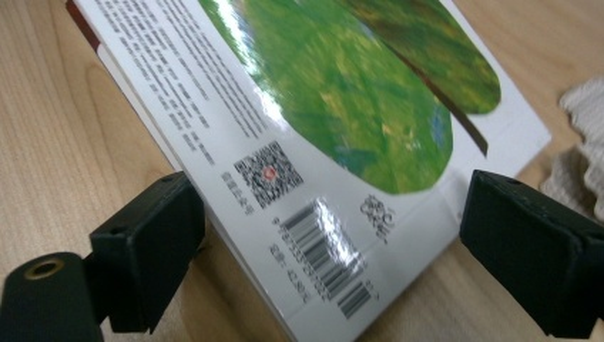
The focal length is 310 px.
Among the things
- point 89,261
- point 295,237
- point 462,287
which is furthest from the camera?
point 462,287

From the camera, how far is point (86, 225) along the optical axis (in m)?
0.098

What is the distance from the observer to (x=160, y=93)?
9.7cm

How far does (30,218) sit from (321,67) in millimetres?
105

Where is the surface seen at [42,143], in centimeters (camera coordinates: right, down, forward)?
(-9.2, -1.0, 10.9)

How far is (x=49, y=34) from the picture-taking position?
0.436 feet

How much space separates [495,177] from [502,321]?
0.059 meters

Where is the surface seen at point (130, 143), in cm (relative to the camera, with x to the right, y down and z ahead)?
(-6.4, -1.0, 11.5)

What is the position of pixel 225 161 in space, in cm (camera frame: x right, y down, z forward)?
(-2.2, -0.2, 8.9)

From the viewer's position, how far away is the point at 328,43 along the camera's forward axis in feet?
0.354

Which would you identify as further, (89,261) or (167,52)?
(167,52)

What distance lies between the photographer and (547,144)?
0.146m

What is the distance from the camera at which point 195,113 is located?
0.317ft

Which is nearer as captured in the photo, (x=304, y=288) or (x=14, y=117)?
(x=304, y=288)

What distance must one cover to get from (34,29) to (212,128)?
10.7cm

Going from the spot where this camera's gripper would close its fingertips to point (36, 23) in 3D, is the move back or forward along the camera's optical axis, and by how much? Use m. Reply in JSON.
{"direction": "forward", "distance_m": 0.023}

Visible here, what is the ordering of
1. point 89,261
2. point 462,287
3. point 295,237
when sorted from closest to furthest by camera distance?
point 89,261, point 295,237, point 462,287

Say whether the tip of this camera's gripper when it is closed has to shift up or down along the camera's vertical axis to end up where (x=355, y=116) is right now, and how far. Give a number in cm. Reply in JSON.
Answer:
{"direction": "up", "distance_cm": 2.4}

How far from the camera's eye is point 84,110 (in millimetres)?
118

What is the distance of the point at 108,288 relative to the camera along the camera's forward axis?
60mm

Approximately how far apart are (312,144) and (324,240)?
2.9 centimetres

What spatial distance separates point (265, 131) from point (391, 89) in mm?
50

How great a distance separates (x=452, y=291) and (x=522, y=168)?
0.069 metres

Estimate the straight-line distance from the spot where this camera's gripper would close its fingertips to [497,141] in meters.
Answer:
0.071

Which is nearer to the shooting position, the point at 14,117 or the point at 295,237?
the point at 295,237

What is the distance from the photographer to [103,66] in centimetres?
12.9

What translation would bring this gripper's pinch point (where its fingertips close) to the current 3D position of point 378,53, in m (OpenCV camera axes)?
(0.019, -0.049, 0.001)
